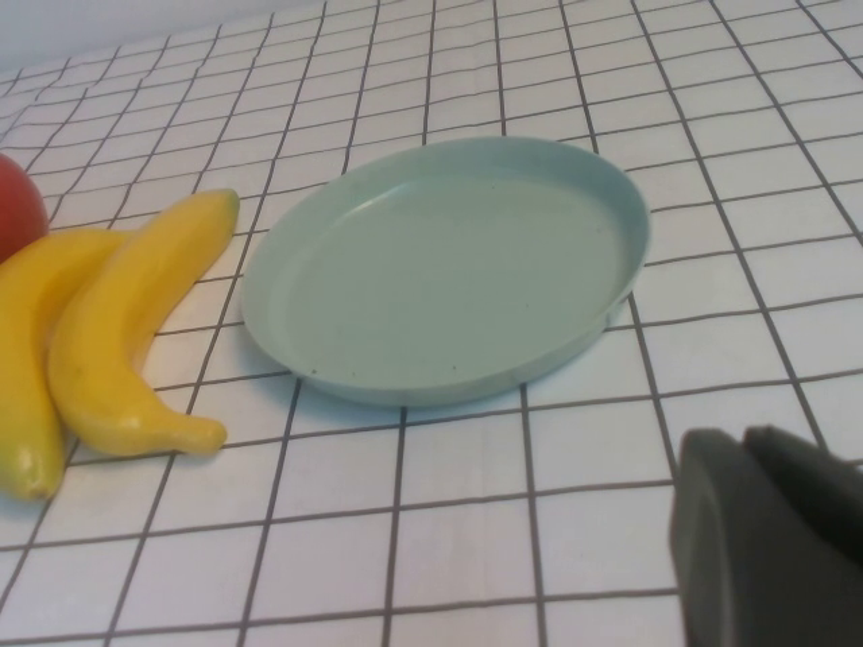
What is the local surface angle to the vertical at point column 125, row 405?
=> 65 degrees.
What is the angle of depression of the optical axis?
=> 39 degrees.
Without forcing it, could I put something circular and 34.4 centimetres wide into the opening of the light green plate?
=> No.
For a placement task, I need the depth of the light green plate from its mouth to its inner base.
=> 1.5 centimetres.
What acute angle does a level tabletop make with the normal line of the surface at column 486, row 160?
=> 47 degrees.
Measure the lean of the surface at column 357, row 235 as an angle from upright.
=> 89 degrees.
